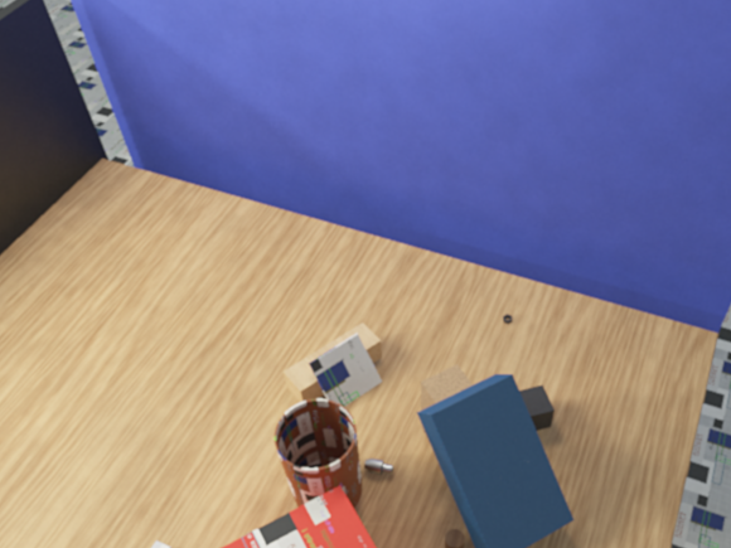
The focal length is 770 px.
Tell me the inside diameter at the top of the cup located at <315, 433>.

Around 9cm

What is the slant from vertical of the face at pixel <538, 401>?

Around 90 deg

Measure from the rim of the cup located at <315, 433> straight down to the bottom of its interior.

Around 13cm

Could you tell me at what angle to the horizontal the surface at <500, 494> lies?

Around 40 deg

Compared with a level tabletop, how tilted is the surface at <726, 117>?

Around 90 deg

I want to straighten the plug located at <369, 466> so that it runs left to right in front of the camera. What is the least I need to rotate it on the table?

Around 17 deg

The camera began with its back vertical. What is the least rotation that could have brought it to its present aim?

Around 47 deg

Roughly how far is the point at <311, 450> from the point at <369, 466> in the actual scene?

Around 7cm

